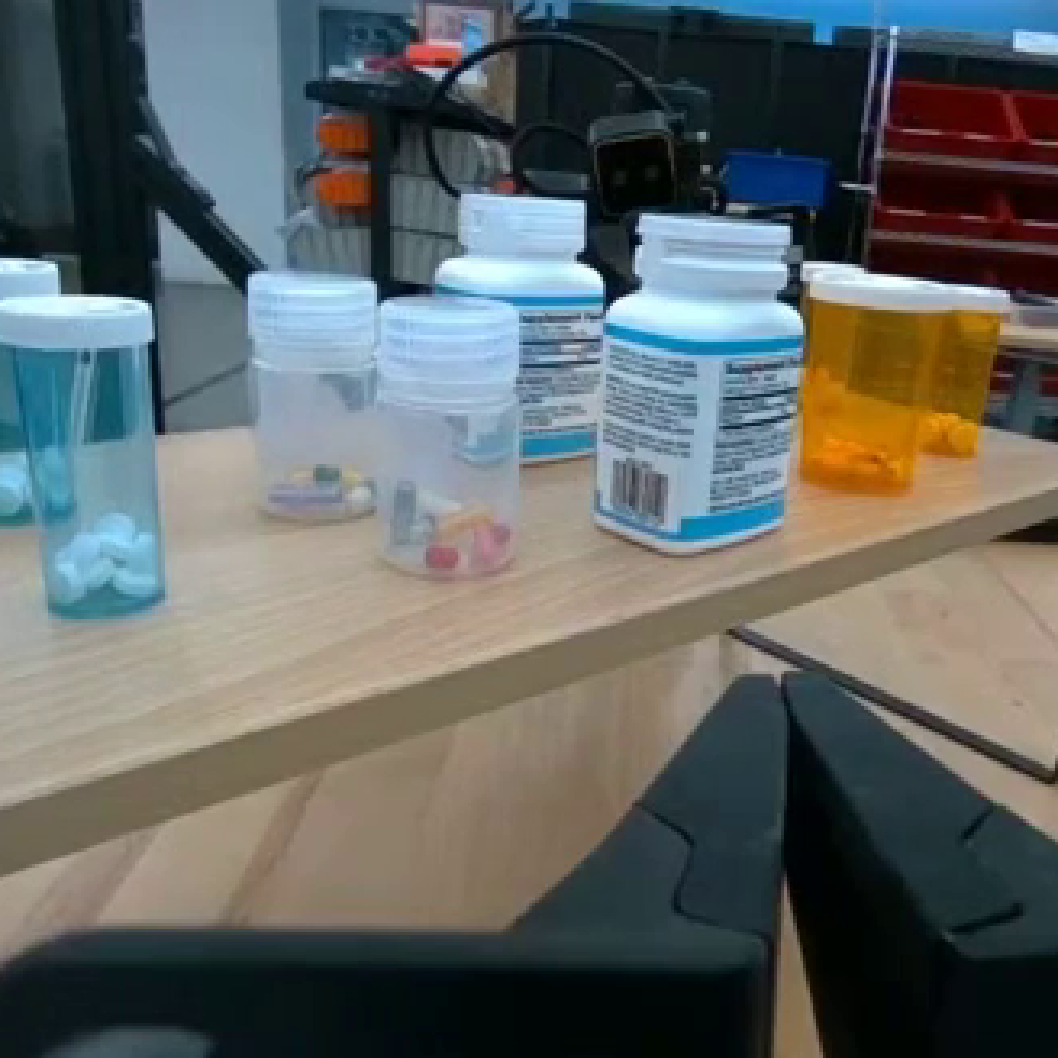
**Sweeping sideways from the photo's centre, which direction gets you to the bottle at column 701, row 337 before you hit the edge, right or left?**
Right

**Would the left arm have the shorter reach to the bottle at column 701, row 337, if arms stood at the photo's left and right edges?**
No

